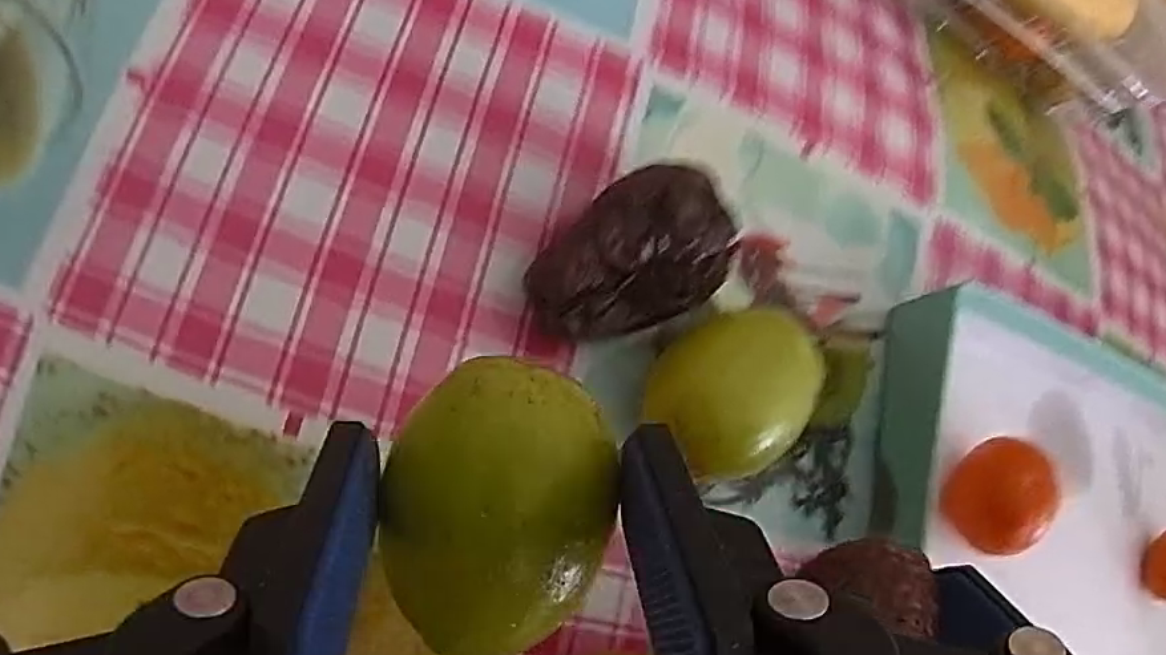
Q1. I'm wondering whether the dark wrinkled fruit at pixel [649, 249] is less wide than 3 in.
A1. Yes

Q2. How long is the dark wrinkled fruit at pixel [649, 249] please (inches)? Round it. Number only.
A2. 2

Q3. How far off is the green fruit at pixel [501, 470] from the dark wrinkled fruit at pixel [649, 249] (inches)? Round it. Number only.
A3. 4

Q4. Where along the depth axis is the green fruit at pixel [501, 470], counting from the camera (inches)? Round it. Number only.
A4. 4

